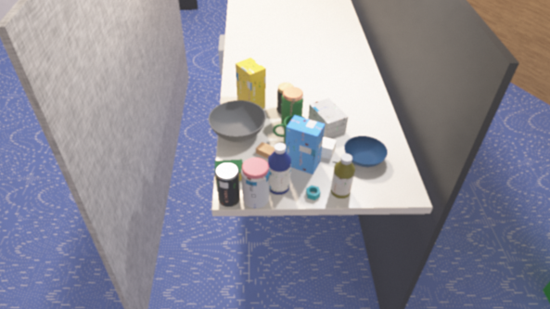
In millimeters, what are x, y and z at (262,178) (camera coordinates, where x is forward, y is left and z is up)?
(1177, 34, -65)

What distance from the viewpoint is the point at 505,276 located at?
2.071 meters

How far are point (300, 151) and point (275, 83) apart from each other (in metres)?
0.496

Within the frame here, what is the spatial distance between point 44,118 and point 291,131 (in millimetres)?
660

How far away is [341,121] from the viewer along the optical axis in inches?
57.69

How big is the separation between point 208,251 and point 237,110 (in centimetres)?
88.0

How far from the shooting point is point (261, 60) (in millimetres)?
1844

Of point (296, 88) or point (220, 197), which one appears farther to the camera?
point (296, 88)

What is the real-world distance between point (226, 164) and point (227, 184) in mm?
59

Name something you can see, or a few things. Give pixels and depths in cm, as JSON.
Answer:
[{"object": "bottle", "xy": [279, 170], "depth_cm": 122.4}, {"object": "jar", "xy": [291, 102], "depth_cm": 143.0}, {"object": "box", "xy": [251, 82], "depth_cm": 148.1}, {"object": "bowl", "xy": [365, 150], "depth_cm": 143.7}]

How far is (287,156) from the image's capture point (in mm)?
1224

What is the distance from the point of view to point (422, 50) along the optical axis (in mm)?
1410

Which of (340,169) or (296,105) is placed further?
(296,105)

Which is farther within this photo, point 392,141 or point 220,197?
point 392,141

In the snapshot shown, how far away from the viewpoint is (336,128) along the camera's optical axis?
1.477 m

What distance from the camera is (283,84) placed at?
59.96 inches

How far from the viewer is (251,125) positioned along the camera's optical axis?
59.71 inches

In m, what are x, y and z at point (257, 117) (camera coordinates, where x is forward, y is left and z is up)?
(1.513, 0.063, 0.129)
